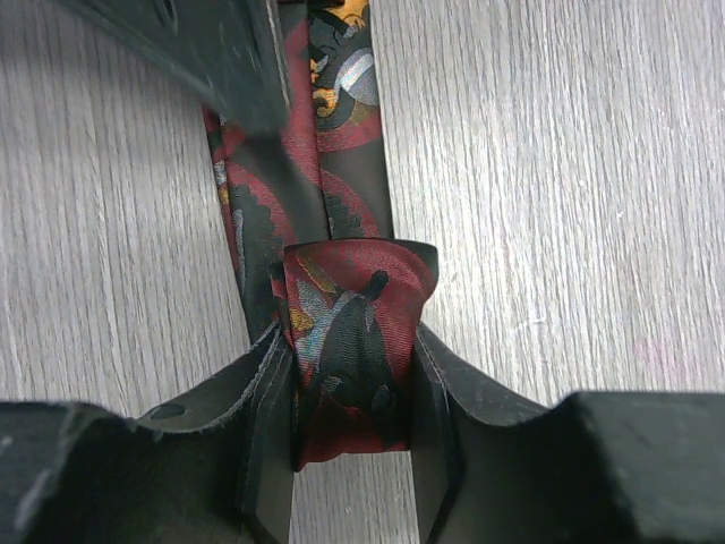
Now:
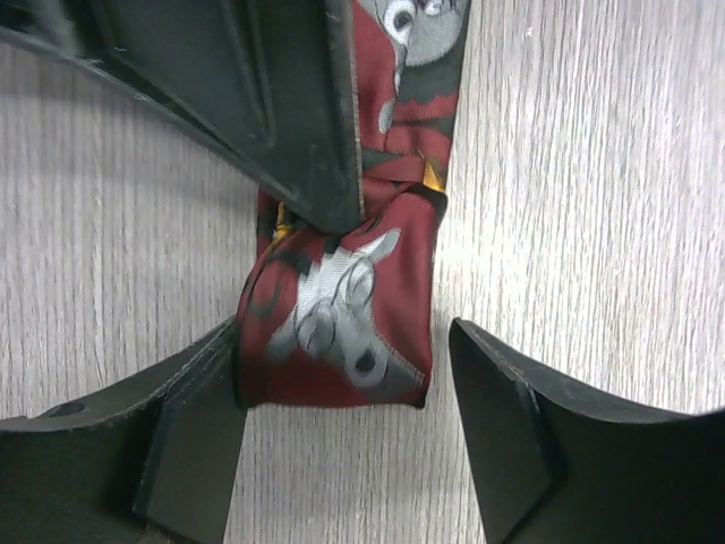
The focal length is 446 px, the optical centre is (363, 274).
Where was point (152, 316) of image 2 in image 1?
[165, 321]
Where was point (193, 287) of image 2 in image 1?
[201, 287]
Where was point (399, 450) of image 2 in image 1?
hidden
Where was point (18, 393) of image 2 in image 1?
hidden
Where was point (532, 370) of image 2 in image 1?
on the gripper
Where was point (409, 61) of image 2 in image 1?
moved
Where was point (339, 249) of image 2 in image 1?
moved
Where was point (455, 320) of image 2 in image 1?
moved
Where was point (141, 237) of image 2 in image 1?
[145, 245]
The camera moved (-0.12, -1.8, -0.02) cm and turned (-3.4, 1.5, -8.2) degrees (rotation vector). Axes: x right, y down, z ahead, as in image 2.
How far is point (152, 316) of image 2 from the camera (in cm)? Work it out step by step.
Same point in image 1: (165, 321)
Lens distortion: small
With the camera's turn undone = (165, 321) rotated by (3.4, -1.5, 8.2) degrees = (149, 265)
Parallax in y = 265 - 316 = -51 px
Pixels from centre = 265 - 274 = -9 px
Depth = (focal length * move down - pixels from centre * move ahead) / parallax = (446 * (-1.8) - (-9) * (-0.02)) / (-51) = (-802.8 - 0.18) / (-51) = -802.98 / (-51) = 15.7 cm
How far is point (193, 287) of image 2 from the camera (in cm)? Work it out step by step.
Same point in image 1: (201, 287)
Lens distortion: small
With the camera's turn undone = (201, 287) rotated by (3.4, -1.5, 8.2) degrees = (189, 236)
Parallax in y = 236 - 287 = -51 px
Pixels from centre = 236 - 274 = -38 px
Depth = (focal length * move down - pixels from centre * move ahead) / parallax = (446 * (-1.8) - (-38) * (-0.02)) / (-51) = (-802.8 - 0.76) / (-51) = -803.56 / (-51) = 15.8 cm
